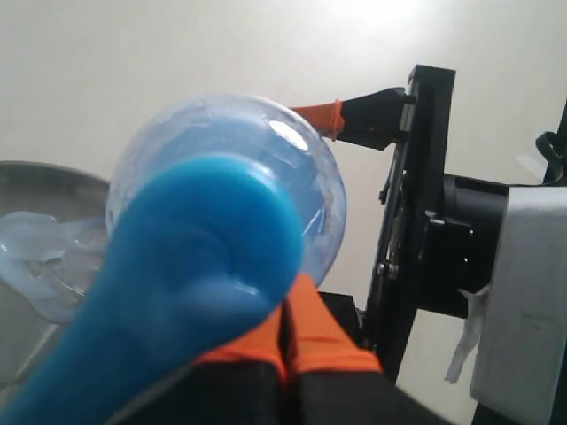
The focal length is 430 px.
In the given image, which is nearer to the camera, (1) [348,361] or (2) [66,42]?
(1) [348,361]

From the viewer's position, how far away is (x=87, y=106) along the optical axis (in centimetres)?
31.7

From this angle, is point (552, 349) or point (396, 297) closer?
point (552, 349)

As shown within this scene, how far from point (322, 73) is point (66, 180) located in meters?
0.240

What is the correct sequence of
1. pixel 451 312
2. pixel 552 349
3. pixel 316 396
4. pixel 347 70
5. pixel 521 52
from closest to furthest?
pixel 316 396
pixel 552 349
pixel 451 312
pixel 347 70
pixel 521 52

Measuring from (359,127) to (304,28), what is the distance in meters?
0.248

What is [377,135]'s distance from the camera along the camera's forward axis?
20.3cm

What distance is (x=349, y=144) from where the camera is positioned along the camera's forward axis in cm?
39.8

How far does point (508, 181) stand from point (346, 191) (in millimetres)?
199

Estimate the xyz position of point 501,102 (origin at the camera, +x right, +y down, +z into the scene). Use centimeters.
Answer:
(24.7, -10.2, 49.6)

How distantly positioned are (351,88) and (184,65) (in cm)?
15.7

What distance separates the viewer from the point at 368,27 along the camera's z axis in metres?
0.447

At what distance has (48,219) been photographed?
0.927ft

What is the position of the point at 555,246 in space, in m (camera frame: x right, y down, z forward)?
(0.080, 0.016, 0.129)

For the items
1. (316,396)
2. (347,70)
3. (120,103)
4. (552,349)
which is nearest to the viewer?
(316,396)

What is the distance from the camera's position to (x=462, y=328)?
0.391m

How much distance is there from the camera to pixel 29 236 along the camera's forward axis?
276mm

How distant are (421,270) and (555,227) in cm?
5.8

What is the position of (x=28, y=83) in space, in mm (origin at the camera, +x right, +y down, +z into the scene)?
(-176, -76, 306)

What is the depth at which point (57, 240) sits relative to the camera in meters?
0.281

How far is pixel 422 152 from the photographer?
19.6 cm

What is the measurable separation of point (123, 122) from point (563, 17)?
592 mm

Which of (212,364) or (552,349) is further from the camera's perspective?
(552,349)
